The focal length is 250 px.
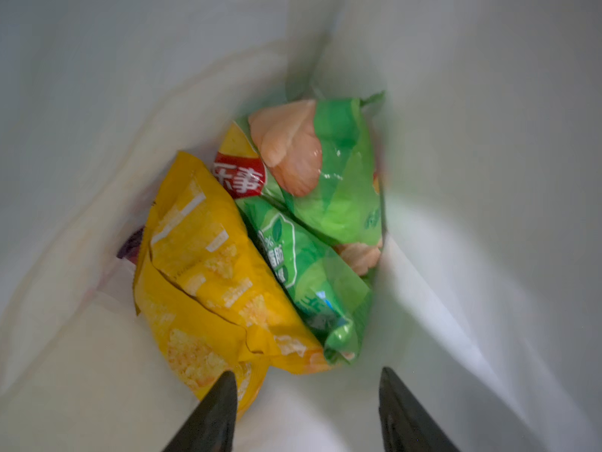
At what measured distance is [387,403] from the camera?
0.256 ft

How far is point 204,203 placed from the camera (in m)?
0.177

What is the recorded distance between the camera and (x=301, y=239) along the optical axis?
0.562 feet

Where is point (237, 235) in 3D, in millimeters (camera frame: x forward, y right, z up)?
(173, -43, -6)

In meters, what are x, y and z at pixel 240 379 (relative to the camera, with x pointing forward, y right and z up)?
(0.163, -0.040, -0.094)

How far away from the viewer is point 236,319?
0.543ft

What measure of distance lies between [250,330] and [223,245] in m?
0.056

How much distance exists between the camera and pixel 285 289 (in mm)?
174

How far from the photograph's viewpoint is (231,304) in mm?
166

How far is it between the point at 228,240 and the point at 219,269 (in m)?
0.019

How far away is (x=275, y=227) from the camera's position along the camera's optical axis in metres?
0.174

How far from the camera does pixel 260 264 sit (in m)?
0.172

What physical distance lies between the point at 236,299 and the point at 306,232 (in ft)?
0.204

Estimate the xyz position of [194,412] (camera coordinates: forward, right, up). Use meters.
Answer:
(0.071, -0.031, -0.050)

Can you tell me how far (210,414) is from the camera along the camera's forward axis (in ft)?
0.230
